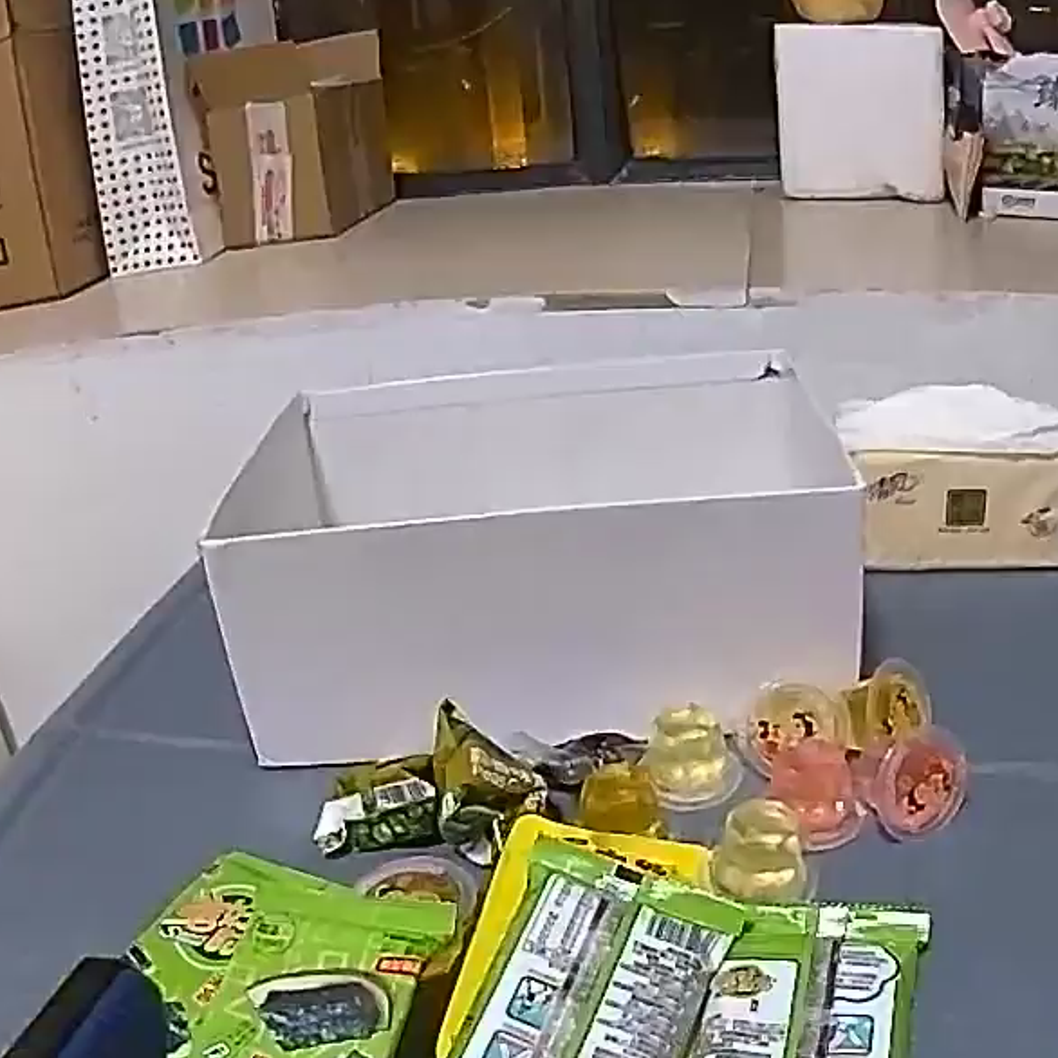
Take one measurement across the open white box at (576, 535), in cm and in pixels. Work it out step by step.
Physical size ≈ 27.9 cm
Opposite edges: (214, 601), (859, 485)
Size in the image = sqrt((859 - 214)^2 + (601 - 485)^2) = 655 px
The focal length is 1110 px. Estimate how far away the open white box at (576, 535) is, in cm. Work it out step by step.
Distance from the camera = focal length * physical size / size in the image = 1110 * 27.9 / 655 = 47.3 cm
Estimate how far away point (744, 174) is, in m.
1.152
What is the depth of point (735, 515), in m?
0.449
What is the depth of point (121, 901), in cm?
43.4
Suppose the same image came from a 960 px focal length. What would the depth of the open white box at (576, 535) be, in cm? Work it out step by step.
Distance from the camera = focal length * physical size / size in the image = 960 * 27.9 / 655 = 40.9 cm
